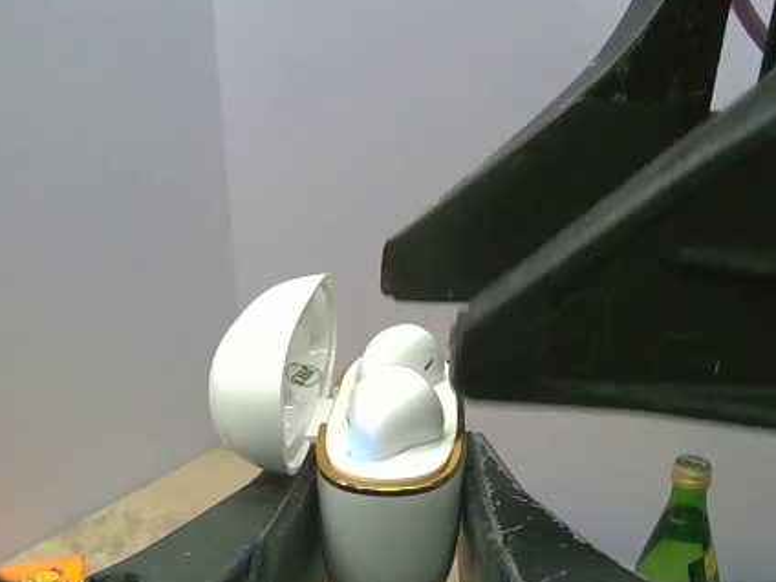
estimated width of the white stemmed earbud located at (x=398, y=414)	15 mm.
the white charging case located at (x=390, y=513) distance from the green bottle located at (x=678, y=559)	484 mm.
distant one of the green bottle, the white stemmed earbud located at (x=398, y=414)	The green bottle.
